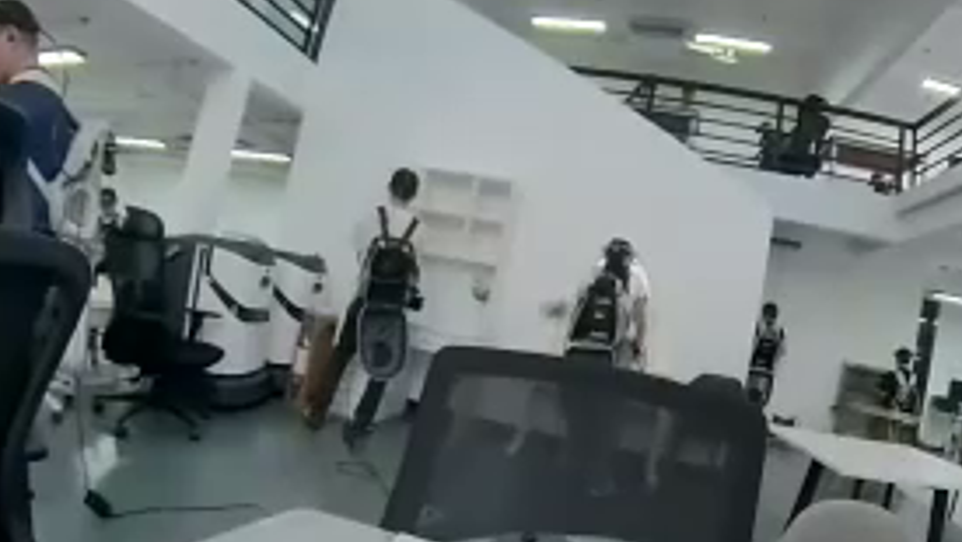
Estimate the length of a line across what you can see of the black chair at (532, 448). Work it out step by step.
Physical span ≈ 46.3 cm
Opposite edges: (408, 436), (759, 470)
Span in pixels = √((759 − 408)² + (470 − 436)²) = 353 px
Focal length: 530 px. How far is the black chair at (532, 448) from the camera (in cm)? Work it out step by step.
Depth = focal length × physical span ÷ span in pixels = 530 × 46.3 ÷ 353 = 69.5 cm
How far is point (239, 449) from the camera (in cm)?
245.0
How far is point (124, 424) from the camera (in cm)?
223.1
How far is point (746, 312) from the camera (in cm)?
351.1
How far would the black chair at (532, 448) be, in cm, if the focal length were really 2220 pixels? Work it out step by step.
Depth = focal length × physical span ÷ span in pixels = 2220 × 46.3 ÷ 353 = 291.2 cm
